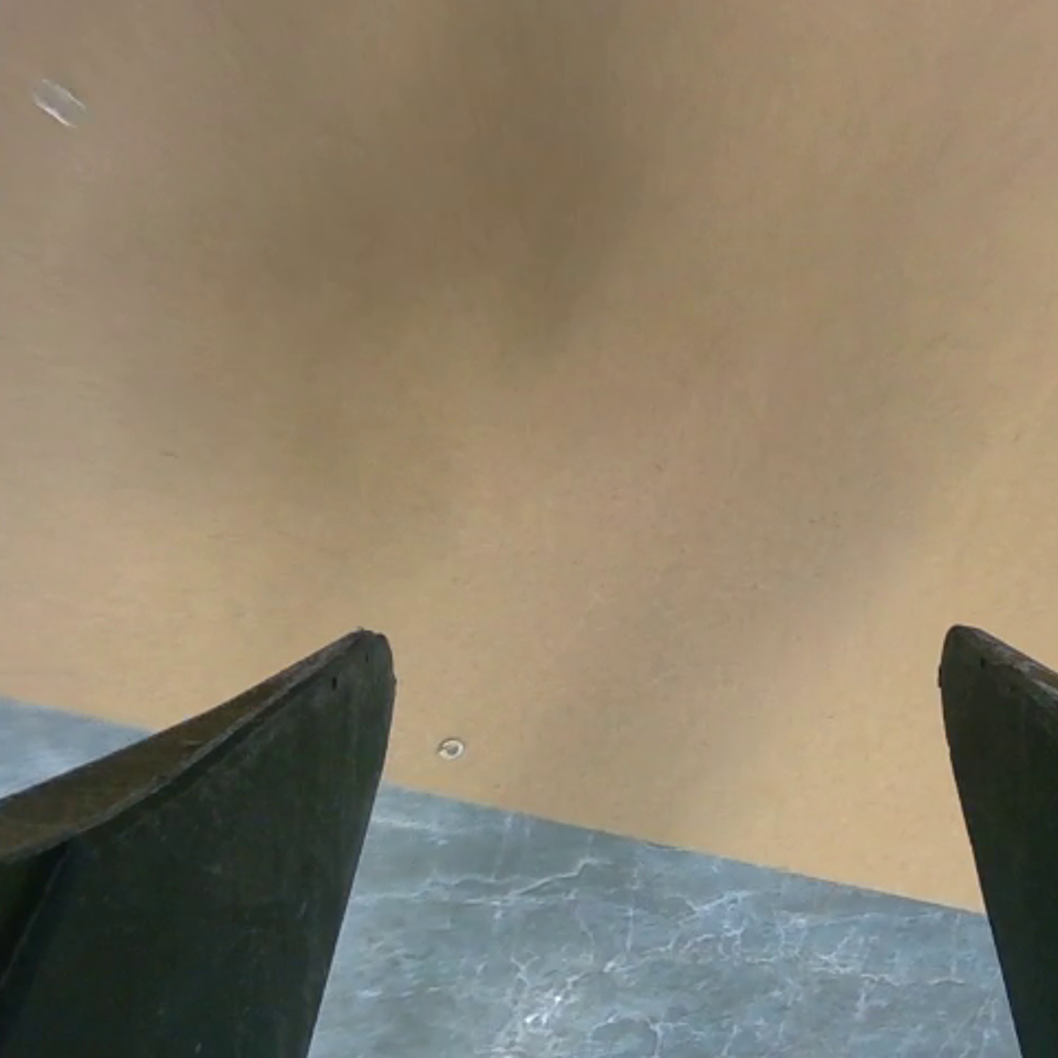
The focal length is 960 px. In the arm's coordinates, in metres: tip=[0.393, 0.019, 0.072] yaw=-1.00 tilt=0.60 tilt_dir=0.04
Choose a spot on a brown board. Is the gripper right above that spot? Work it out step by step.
Brown board: pixel (649, 347)
Spot straight below the gripper: (580, 535)
Gap right in the picture ≈ 0.014 m
Gap up in the picture ≈ 0.037 m
Picture right, in the arm's axes = (cos(yaw), sin(yaw)) = (cos(-1.00), sin(-1.00)) = (0.540, -0.841)
Picture up, in the arm's axes = (-sin(yaw), cos(yaw)) = (0.841, 0.540)
Move = gap right × picture right + gap up × picture up = 0.014 × (0.540, -0.841) + 0.037 × (0.841, 0.540) = (0.039, 0.008) m
New position = tip + move = (0.393, 0.019) + (0.039, 0.008) = (0.432, 0.027) m
Length of the move = √(0.039² + 0.008²) = 0.040 m
Lined up (within 0.02 m)? 0.040 ≥ 0.02, so no
